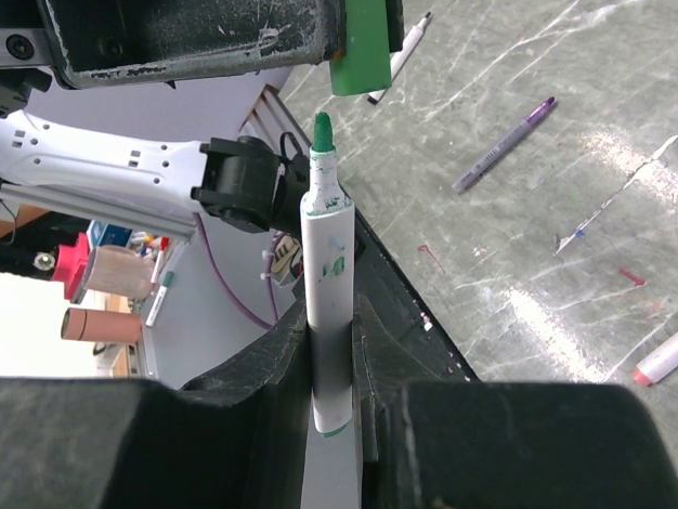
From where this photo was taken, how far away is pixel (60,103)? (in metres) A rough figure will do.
0.60 m

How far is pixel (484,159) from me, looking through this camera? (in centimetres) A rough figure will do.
36 cm

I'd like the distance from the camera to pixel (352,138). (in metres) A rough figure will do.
0.51 m

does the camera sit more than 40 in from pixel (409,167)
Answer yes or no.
No

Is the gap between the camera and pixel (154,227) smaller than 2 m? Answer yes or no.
Yes

